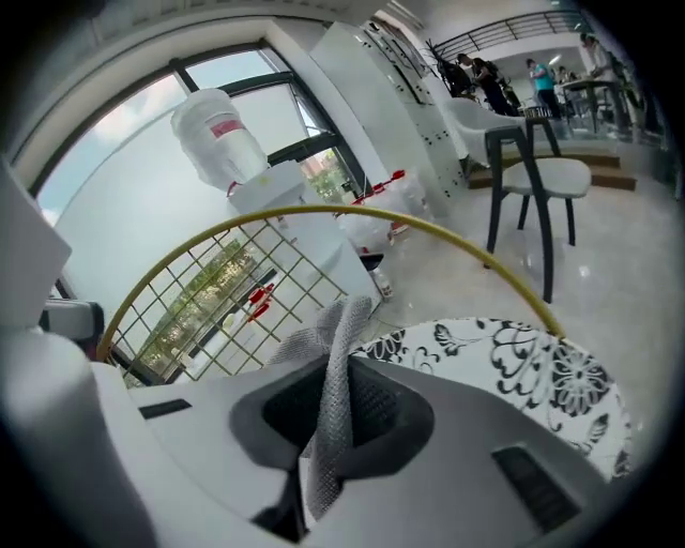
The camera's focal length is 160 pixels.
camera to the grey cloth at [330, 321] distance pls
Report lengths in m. 0.113 meters
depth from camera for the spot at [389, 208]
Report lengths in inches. 40.3 inches
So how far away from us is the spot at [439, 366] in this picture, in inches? 5.7 inches
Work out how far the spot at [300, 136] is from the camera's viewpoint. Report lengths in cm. 118.9 centimeters
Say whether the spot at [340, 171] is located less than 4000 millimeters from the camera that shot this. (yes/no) yes
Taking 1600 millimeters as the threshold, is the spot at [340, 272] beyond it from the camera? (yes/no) no
